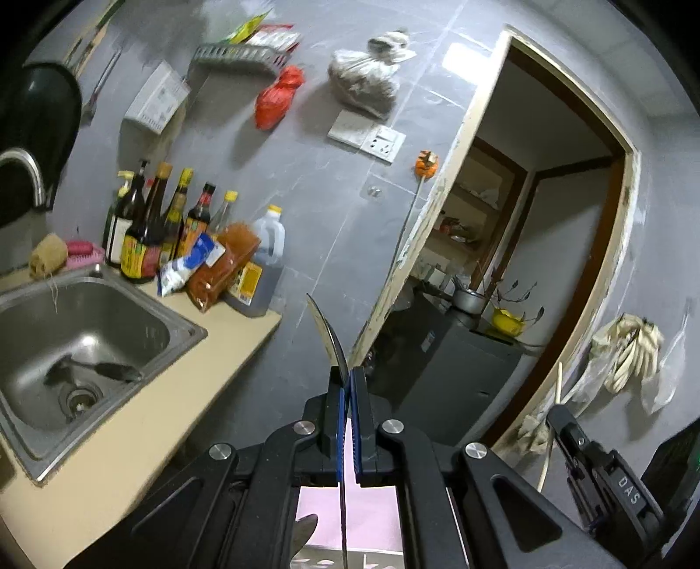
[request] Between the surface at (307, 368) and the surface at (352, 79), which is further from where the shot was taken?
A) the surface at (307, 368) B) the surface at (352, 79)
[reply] A)
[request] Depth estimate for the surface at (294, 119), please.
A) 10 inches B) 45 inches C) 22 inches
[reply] C)
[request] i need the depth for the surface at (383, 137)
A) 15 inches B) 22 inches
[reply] B)
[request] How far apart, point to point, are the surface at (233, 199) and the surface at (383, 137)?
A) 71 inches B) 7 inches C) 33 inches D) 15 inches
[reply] D)
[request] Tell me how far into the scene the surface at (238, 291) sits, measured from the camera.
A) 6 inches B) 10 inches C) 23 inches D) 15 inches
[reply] C)
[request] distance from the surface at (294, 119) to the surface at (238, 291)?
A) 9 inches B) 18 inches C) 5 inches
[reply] B)
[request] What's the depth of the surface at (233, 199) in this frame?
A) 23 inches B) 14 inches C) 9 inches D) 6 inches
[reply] A)
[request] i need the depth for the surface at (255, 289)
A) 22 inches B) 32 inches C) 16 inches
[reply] A)
